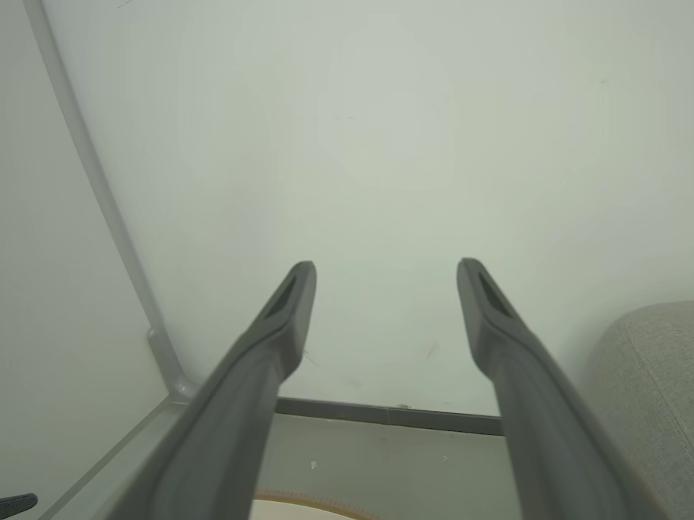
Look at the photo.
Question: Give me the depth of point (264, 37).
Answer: 0.504m

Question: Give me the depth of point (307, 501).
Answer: 0.477m

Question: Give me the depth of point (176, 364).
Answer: 0.846m

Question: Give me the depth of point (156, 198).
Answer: 0.696m

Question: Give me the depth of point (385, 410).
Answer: 0.738m

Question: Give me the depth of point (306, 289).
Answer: 0.100m

